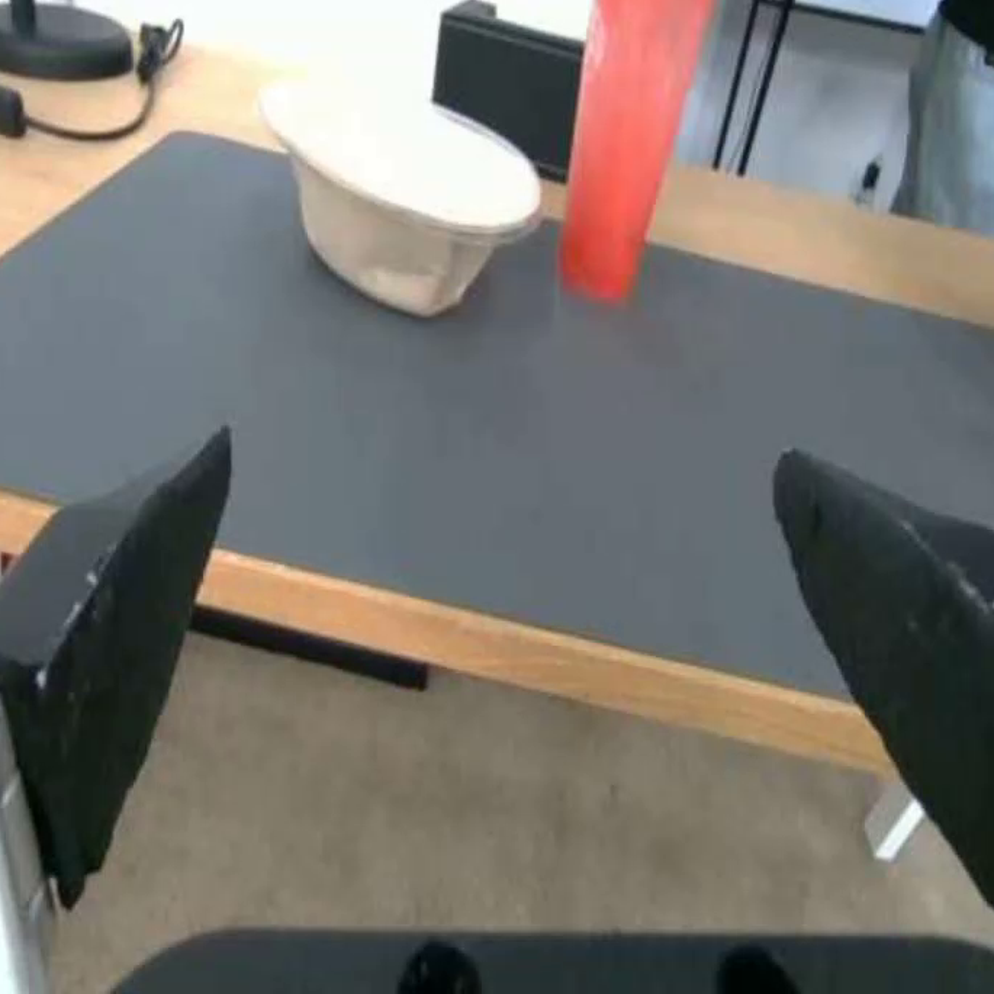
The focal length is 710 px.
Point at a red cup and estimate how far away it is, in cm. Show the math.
Location: (652, 2)
Endpoints: (577, 110), (674, 136)
Apparent size = sqrt((674 - 577)**2 + (136 - 110)**2) = 100 px
True size ~ 6.3 cm
Distance = focal length * true size / apparent size = 710 * 6.3 / 100 = 44.7 cm
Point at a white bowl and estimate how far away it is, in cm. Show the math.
Location: (386, 234)
Endpoints: (276, 136), (496, 246)
Apparent size = sqrt((496 - 276)**2 + (246 - 136)**2) = 246 px
True size ~ 13.0 cm
Distance = focal length * true size / apparent size = 710 * 13.0 / 246 = 37.5 cm
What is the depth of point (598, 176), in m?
0.461
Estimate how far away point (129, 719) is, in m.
0.096
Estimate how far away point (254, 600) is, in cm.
28.2
